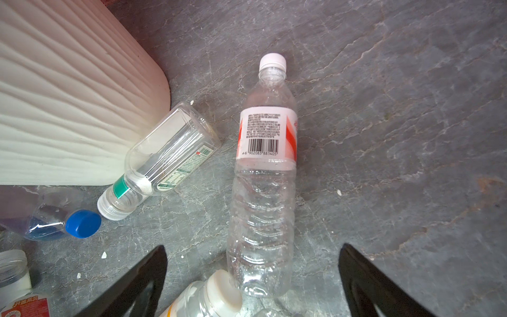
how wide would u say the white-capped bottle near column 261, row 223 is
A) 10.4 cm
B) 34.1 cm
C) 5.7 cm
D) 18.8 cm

C

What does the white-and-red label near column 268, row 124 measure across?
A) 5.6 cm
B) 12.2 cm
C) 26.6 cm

A

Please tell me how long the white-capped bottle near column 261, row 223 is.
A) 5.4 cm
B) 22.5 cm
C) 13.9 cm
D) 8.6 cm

B

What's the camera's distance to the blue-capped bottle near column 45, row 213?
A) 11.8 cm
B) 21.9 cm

B

